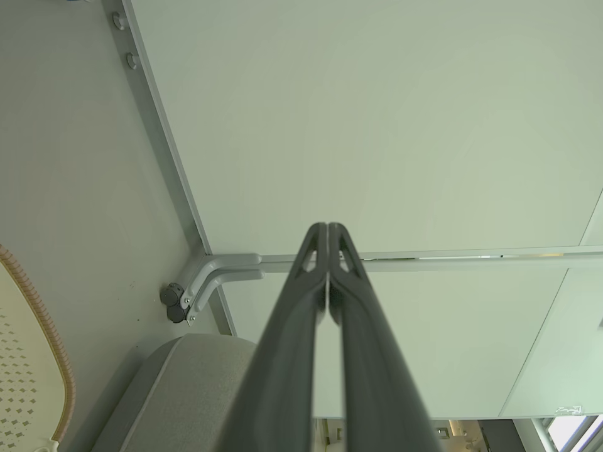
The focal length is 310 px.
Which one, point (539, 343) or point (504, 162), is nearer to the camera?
point (504, 162)

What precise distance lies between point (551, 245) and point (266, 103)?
2.973 feet

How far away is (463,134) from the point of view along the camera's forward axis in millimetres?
710

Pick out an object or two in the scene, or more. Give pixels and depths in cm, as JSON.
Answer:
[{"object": "seat", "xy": [185, 389], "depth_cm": 63.1}]

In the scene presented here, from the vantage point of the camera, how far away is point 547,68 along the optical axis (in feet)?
1.978

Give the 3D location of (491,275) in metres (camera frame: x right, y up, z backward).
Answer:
(0.607, -0.159, -0.943)

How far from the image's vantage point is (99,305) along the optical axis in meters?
0.663

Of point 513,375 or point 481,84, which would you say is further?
point 513,375

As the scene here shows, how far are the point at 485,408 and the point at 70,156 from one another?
5.929 feet

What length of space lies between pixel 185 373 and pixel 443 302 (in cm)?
81.8

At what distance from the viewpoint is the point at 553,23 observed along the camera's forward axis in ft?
1.827

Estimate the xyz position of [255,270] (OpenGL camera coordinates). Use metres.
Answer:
(-0.146, -0.145, -1.027)

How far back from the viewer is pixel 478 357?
1.174 m

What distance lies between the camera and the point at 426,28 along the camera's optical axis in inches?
23.56

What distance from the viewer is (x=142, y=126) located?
80.5 centimetres

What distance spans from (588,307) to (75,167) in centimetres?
151.9

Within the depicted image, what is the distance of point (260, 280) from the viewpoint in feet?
3.484

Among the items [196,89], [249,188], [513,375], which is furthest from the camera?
[513,375]
